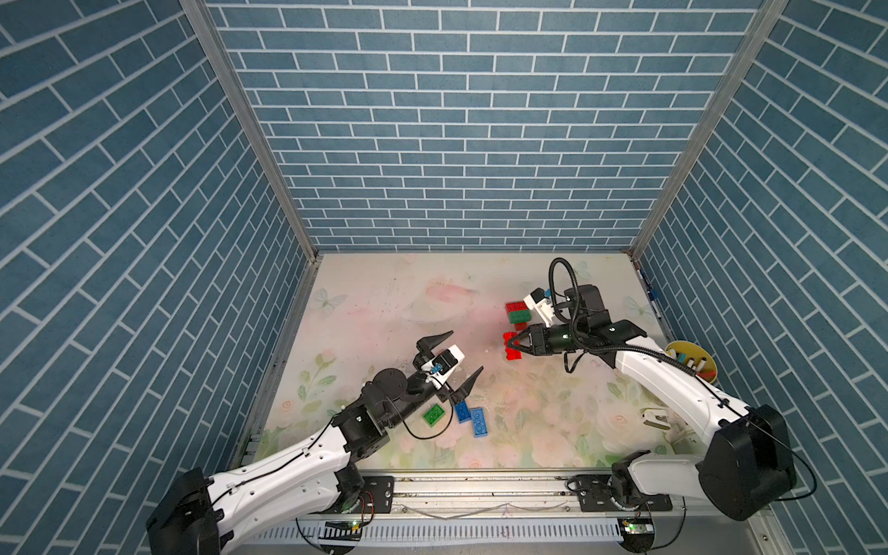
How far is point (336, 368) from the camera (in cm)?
95.8
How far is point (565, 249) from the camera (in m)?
1.271
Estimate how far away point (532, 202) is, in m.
1.106
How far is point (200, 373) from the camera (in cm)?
73.2
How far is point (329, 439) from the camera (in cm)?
54.9
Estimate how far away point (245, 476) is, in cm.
46.4
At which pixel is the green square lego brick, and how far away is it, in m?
(433, 416), 0.852 m
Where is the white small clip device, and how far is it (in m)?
(651, 416), 0.844 m
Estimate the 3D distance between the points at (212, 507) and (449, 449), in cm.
49.9
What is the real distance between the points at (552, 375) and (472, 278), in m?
0.413
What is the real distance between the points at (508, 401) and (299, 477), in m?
0.538
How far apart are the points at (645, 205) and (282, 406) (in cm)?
124.2
